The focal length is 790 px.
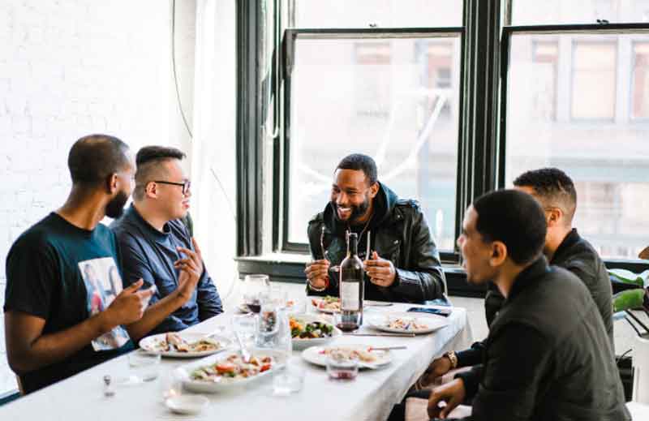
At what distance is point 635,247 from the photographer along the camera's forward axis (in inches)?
154

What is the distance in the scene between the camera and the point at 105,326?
2.13 meters

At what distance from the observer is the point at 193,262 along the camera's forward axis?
2467 millimetres

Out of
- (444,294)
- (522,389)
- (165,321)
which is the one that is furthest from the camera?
(444,294)

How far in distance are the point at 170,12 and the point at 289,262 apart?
1.50 metres

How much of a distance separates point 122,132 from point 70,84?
0.44 m

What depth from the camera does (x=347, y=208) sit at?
328 cm

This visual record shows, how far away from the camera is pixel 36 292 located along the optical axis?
2.11 metres

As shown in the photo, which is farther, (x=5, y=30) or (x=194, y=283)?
(x=5, y=30)

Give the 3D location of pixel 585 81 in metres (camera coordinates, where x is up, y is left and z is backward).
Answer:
(0.64, -1.30, -3.97)

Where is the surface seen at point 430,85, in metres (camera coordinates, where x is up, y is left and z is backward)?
(0.66, -0.56, -4.20)

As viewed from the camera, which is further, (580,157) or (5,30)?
(580,157)

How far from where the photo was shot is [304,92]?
14.6 ft

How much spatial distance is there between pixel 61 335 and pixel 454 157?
100 inches

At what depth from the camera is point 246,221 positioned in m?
4.45

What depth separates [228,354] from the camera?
2139mm

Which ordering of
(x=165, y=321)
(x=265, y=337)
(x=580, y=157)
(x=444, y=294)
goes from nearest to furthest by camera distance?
(x=265, y=337) → (x=165, y=321) → (x=444, y=294) → (x=580, y=157)

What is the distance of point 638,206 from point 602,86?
0.62m

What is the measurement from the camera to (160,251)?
2859mm

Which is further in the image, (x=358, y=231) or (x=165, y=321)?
(x=358, y=231)

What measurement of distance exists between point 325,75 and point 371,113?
347mm

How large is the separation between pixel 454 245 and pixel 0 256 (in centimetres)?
220

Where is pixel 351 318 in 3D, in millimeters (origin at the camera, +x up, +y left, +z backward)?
(-345, -87, -2541)
